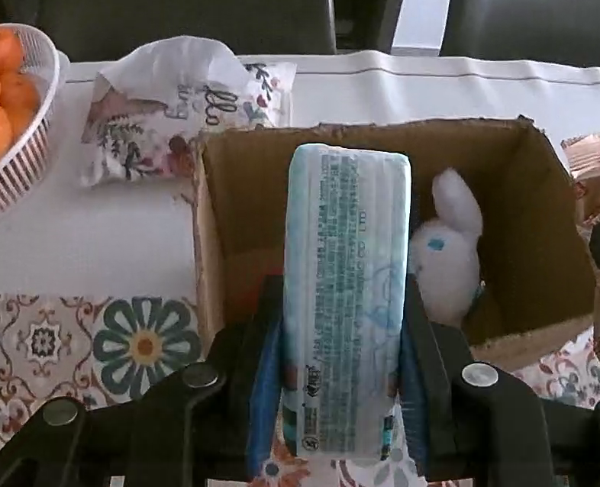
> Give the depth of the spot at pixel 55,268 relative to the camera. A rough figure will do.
Roughly 386 millimetres.
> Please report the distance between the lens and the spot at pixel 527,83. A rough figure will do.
Roughly 533 millimetres.
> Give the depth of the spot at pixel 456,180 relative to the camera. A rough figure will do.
Roughly 318 millimetres.
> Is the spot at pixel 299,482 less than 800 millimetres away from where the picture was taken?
Yes.
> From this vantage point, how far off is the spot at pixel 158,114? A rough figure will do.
Roughly 393 millimetres.
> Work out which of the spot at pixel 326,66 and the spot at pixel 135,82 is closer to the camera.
The spot at pixel 135,82.
